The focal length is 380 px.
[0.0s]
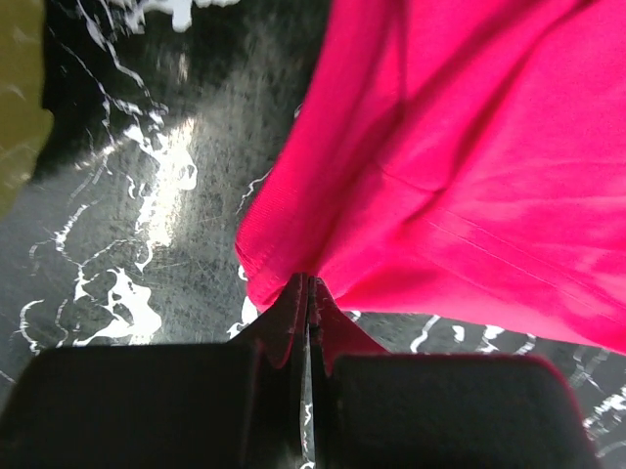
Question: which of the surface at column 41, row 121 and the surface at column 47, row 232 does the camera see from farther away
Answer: The surface at column 47, row 232

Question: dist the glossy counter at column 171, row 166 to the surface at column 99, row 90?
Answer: 3.5 cm

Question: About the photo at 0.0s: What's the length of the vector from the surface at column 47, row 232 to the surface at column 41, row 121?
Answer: 4.9 cm

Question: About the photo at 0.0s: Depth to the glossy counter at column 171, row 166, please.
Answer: 14.8 cm

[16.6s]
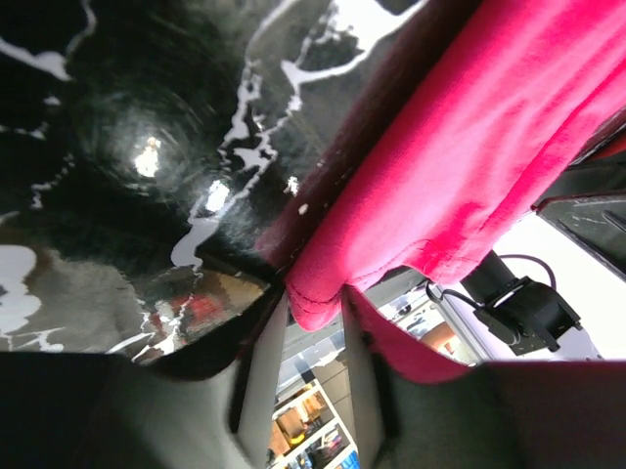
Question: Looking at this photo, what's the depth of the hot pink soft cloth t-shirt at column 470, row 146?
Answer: 11.1 cm

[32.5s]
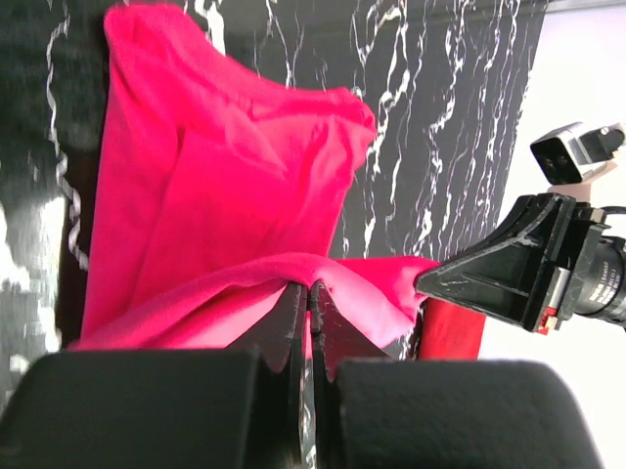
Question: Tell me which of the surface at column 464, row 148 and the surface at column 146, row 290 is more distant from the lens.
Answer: The surface at column 464, row 148

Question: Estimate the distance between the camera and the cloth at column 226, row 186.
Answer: 26.8 cm

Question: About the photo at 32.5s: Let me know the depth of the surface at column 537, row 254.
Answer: 27.5 cm

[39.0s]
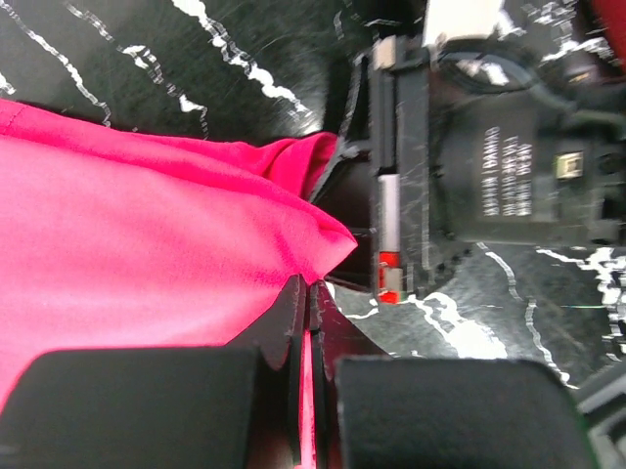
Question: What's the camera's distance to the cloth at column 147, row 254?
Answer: 15.4 cm

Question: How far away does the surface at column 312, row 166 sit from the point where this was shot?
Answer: 18.8 cm

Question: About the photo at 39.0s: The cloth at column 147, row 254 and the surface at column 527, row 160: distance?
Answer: 14.3 cm

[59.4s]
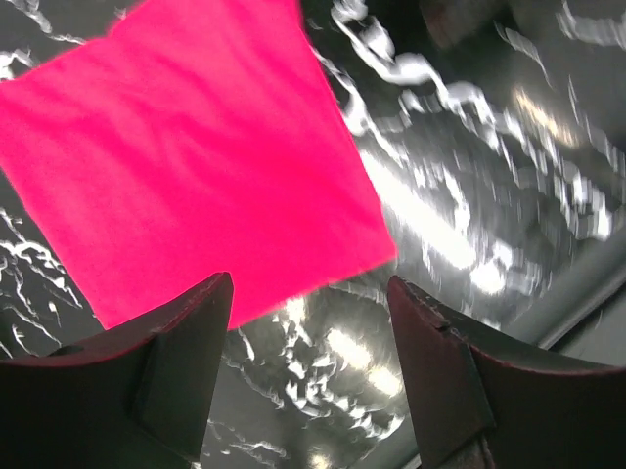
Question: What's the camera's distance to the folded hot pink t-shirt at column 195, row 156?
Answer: 24.6 cm

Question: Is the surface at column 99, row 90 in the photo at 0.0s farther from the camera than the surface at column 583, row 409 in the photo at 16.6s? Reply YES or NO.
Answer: YES

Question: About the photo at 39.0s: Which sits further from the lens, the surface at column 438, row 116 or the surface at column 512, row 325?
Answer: The surface at column 512, row 325

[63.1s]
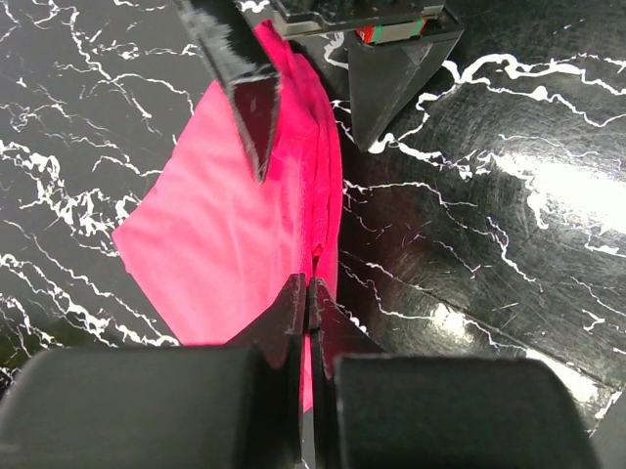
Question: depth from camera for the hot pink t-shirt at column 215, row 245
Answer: 27.8 cm

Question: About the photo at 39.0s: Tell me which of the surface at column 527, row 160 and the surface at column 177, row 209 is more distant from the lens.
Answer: The surface at column 177, row 209

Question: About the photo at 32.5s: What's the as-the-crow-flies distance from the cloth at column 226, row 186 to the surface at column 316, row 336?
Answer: 19.9 cm

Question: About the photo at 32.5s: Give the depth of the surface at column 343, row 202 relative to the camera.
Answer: 37.9 cm

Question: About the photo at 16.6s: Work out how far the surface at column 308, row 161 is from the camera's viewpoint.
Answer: 8.2 cm

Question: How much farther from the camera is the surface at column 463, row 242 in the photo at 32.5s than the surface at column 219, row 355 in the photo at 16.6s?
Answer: 54.0 cm

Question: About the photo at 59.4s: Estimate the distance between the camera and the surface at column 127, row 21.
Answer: 23.5 cm

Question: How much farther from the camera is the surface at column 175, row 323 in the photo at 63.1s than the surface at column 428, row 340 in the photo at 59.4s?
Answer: 20.2 cm

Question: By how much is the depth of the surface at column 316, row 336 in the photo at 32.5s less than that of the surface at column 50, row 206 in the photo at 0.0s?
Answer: 6.4 cm

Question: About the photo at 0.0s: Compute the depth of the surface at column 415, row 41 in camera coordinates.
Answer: 11.9 cm

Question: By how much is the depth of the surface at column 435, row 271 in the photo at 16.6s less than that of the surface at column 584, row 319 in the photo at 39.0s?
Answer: 7.9 cm

